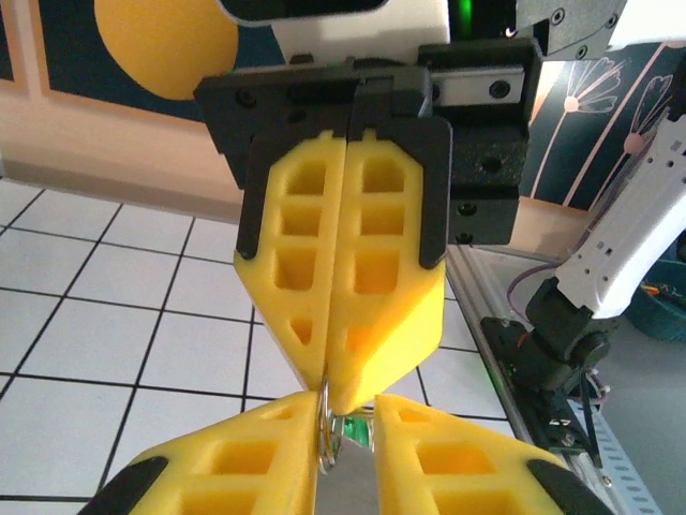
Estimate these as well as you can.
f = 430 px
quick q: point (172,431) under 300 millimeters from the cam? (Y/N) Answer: N
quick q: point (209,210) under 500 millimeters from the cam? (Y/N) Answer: N
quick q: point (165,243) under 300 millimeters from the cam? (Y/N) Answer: N
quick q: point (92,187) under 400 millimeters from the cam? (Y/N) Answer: N
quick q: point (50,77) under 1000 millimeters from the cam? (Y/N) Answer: Y
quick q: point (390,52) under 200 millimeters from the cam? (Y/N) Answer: Y
